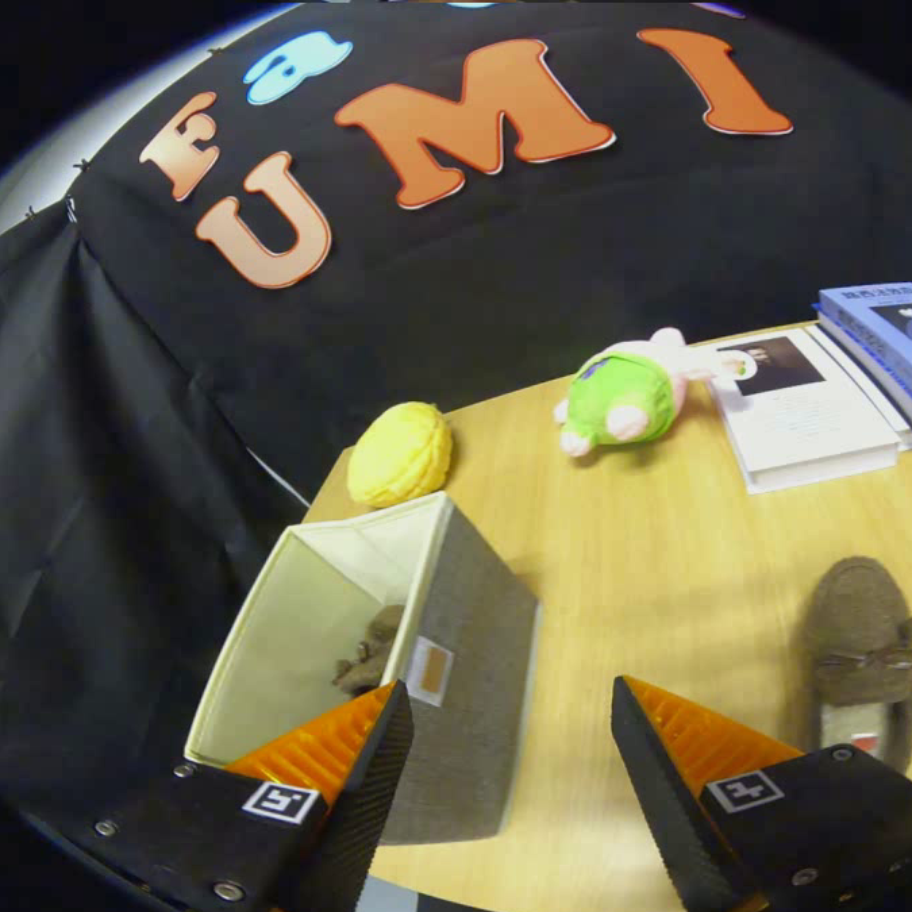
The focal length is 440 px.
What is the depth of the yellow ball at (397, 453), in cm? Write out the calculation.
True size ~ 14.1 cm
Edges: (349, 468), (450, 438)
Apparent size = sqrt((450 - 349)**2 + (468 - 438)**2) = 105 px
Distance from the camera = focal length * true size / apparent size = 440 * 14.1 / 105 = 59.1 cm
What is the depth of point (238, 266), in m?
0.639
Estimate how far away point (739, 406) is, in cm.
40.7
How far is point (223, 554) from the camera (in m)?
0.836
